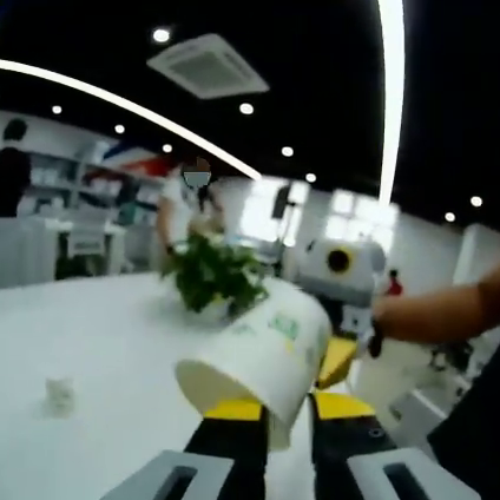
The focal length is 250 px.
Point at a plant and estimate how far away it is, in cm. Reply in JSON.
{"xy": [211, 270], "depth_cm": 77.7}
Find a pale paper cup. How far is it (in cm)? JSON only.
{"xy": [267, 356], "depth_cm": 10.5}
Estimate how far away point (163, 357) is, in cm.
59.7
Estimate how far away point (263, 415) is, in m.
0.09
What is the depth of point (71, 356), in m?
0.43
